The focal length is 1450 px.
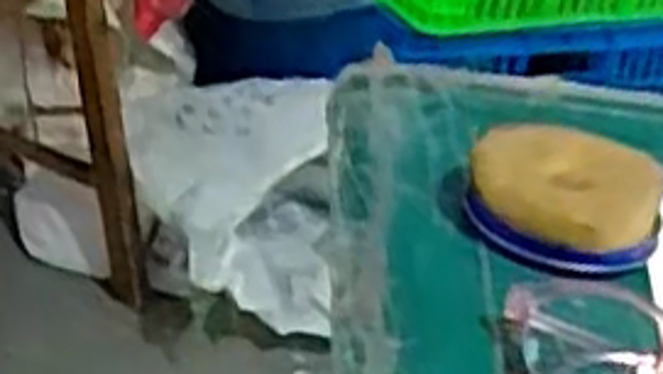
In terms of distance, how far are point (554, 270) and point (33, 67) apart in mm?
1346

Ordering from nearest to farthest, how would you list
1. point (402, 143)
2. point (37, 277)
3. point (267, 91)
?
point (402, 143), point (267, 91), point (37, 277)

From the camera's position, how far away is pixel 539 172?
0.559 m

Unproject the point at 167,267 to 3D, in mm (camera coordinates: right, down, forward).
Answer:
(-189, 94, 1677)

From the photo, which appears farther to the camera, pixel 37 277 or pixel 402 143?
pixel 37 277

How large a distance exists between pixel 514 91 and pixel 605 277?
14.5 cm

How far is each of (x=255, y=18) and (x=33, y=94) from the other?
0.296 m

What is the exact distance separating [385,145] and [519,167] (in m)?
0.076

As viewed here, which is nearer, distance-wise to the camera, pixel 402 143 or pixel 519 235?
pixel 519 235

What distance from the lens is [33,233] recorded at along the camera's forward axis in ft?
5.709

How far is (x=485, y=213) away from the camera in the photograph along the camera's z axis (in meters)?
0.563

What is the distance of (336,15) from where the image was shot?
5.658ft

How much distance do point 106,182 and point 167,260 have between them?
0.377 feet

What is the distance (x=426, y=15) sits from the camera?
1585 millimetres

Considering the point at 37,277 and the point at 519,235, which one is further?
the point at 37,277

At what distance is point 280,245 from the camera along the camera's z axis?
5.574 ft

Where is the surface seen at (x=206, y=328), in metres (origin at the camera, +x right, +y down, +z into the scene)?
(-0.143, 0.163, 1.667)

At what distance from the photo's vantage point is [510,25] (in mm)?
1653

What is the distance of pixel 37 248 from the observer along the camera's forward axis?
1.736 meters

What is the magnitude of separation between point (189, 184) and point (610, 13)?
0.512 metres

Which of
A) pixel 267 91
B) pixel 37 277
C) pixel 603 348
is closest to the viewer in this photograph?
pixel 603 348

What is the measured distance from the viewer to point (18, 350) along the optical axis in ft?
5.666

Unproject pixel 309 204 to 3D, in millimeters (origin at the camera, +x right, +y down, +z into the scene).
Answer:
(-26, 20, 1687)
